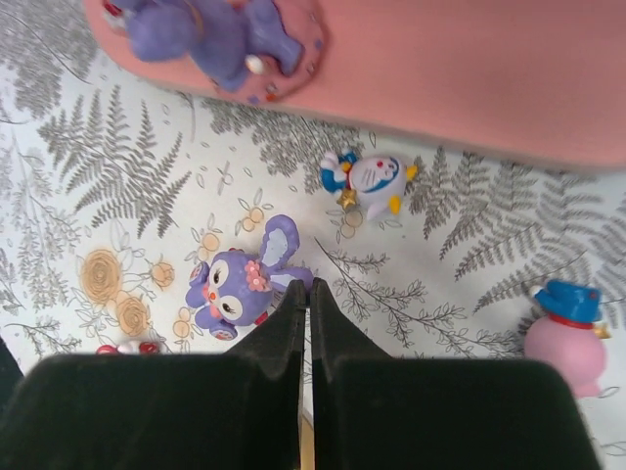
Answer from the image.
I'm trying to figure out how much farther back the spot at pixel (382, 275) is than the blue hat at (571, 302). Any idea?
1. 2.9 centimetres
2. 1.7 centimetres
3. 8.4 centimetres
4. 4.9 centimetres

4

I'm trying to figure out how much farther back the blue-and-white toy at (370, 179) is than the spot at pixel (17, 455). Any idea?
1. 1.8 centimetres
2. 3.7 centimetres
3. 15.4 centimetres
4. 7.5 centimetres

3

distance from the spot at pixel (382, 275) to the blue hat at (571, 302)?
1. 8.6 centimetres
2. 14.8 centimetres

1

Tell me the distance between the spot at pixel (413, 324) and the blue-and-white toy at (370, 179).
1. 7.9 centimetres
2. 4.4 centimetres
3. 2.5 centimetres

1

Which lies at the greater depth: the spot at pixel (353, 31) or the spot at pixel (119, 216)?
1. the spot at pixel (119, 216)
2. the spot at pixel (353, 31)

1

Distance of the purple bunny toy at (230, 289) from the lens?
1. 17.0 centimetres
2. 4.2 centimetres
3. 8.5 centimetres
4. 34.3 centimetres

1

Say how far the spot at pixel (119, 216) is from the purple bunny toy at (230, 289).
1. 27.2 centimetres
2. 15.1 centimetres

2

Work out how far the spot at pixel (509, 169) is from the spot at pixel (353, 31).
1. 10.2 centimetres
2. 6.3 centimetres

1

